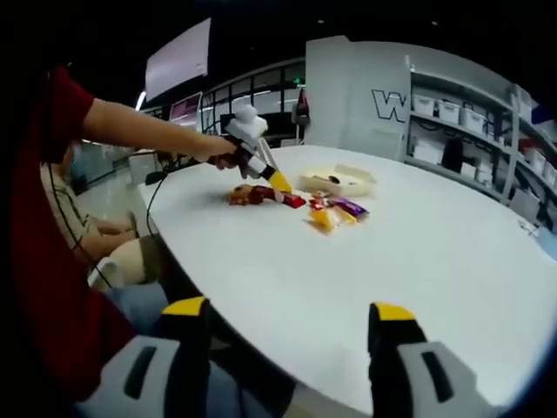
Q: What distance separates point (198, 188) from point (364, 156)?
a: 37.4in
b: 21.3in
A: a
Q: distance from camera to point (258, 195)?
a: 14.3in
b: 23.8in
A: a
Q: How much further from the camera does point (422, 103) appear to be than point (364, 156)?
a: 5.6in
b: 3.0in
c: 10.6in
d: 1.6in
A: c
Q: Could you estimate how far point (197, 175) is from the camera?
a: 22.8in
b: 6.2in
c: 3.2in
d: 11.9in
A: a
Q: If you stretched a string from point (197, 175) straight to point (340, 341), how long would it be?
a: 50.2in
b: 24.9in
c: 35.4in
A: b
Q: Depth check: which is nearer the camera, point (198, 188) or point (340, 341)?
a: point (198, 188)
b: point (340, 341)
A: b
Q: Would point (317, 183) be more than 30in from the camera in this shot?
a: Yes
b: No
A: b
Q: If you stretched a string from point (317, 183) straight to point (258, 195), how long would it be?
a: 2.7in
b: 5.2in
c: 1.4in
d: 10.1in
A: b
